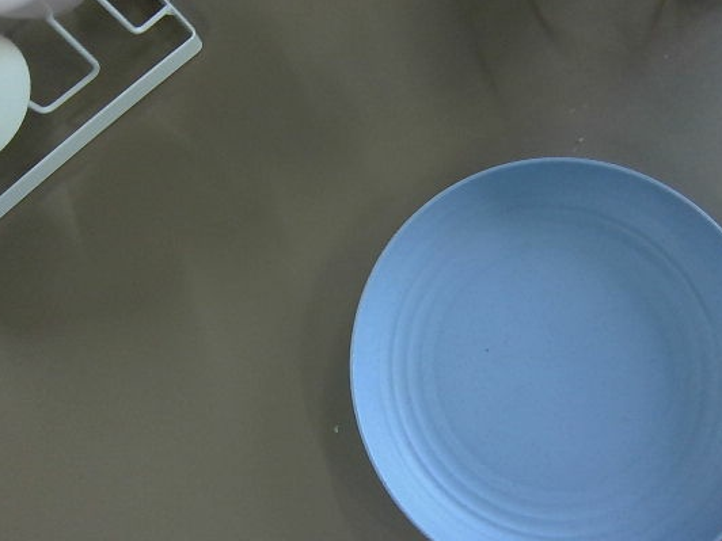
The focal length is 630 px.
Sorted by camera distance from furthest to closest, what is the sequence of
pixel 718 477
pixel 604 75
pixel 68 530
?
pixel 604 75
pixel 68 530
pixel 718 477

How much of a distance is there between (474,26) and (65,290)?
0.956 ft

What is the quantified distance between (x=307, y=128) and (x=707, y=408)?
10.93 inches

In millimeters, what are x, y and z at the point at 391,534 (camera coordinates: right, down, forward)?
(17, 144, 340)

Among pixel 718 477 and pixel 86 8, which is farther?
pixel 86 8

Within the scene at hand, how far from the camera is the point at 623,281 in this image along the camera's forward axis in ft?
1.16

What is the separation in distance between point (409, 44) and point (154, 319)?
0.23 m

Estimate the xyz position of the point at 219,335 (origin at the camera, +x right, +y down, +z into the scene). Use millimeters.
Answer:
(-81, 37, 365)

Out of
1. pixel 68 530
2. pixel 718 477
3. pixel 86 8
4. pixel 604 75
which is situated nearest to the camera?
pixel 718 477

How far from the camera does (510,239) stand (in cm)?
36.0

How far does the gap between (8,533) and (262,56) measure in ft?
1.02

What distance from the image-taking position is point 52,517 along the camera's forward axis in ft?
1.16

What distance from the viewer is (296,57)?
0.39m

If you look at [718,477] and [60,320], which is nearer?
[718,477]

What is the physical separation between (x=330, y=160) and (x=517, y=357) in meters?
0.16

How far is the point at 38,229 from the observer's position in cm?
38.3

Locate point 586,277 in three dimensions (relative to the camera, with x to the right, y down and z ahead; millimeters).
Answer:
(129, 4, 355)

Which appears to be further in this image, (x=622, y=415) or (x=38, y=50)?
(x=38, y=50)

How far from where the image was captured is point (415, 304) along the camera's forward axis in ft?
1.16

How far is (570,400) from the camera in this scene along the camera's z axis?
1.126 feet

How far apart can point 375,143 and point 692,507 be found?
0.27 metres

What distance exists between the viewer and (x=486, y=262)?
0.36m

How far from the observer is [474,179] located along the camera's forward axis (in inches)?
13.54
